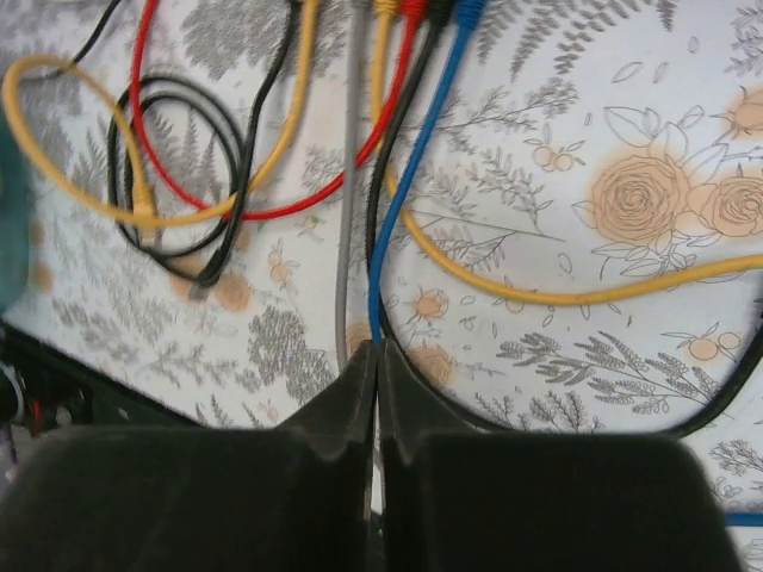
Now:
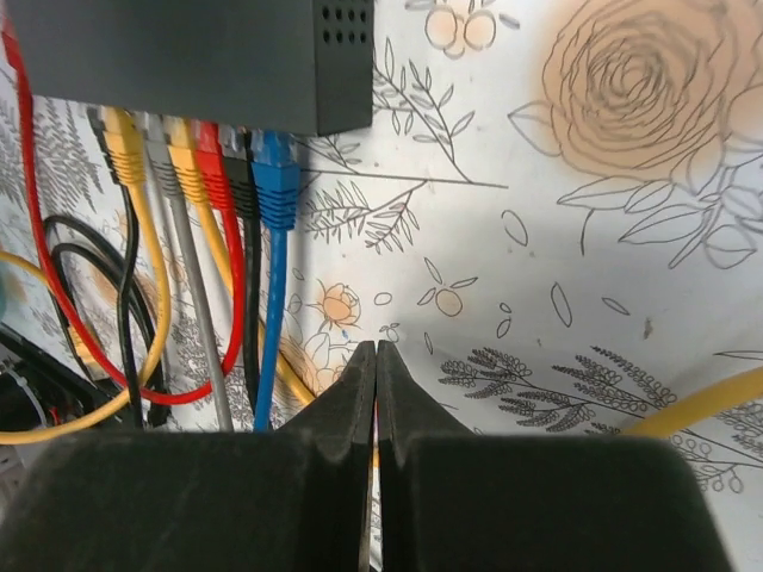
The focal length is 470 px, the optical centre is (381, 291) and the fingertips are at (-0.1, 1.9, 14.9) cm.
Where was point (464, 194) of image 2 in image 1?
[538, 242]
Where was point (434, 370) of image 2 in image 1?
[495, 347]
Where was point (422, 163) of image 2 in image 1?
[515, 222]
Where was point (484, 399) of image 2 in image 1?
[526, 366]
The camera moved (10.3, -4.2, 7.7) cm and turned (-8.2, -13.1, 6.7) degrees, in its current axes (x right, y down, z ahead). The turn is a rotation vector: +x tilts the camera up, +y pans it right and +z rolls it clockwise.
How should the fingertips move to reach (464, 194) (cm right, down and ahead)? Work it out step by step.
In image 1: (538, 242)
Lens distortion: small
With the camera's turn undone = (538, 242) rotated by (8.2, 13.1, -6.7) degrees = (665, 135)
Disparity in x = 665 - 464 = 201 px
Pixels from centre = 665 - 381 = 284 px
Depth = (focal length * move right - pixels from centre * move ahead) / disparity = (470 * 10.3 - 284 * 7.7) / 201 = (4841 - 2186.8) / 201 = 2654.2 / 201 = 13.2 cm
Right of the camera = (x - centre x) * depth / focal length = (464 - 381) * 13.2 / 470 = 2.3 cm
Down from the camera = (y - centre y) * depth / focal length = (194 - 291) * 13.2 / 470 = -2.7 cm
From the fingertips = (right, down, depth) - fingertips = (2.3, -2.7, 13.2) - (-0.1, 1.9, 14.9) = (2.4, -4.6, -1.7) cm
Is that point where the fingertips would close? no
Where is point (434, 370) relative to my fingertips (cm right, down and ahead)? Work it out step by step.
In image 1: (495, 347)
Lens distortion: small
With the camera's turn undone = (495, 347) rotated by (8.2, 13.1, -6.7) degrees = (619, 260)
Disparity in x = 619 - 434 = 185 px
Pixels from centre = 619 - 381 = 238 px
Depth = (focal length * move right - pixels from centre * move ahead) / disparity = (470 * 10.3 - 238 * 7.7) / 185 = (4841 - 1832.6) / 185 = 3008.4 / 185 = 16.3 cm
Right of the camera = (x - centre x) * depth / focal length = (434 - 381) * 16.3 / 470 = 1.8 cm
Down from the camera = (y - centre y) * depth / focal length = (370 - 291) * 16.3 / 470 = 2.7 cm
From the fingertips = (right, down, depth) - fingertips = (1.8, 2.7, 16.3) - (-0.1, 1.9, 14.9) = (1.9, 0.8, 1.4) cm
Is that point where the fingertips would close? maybe
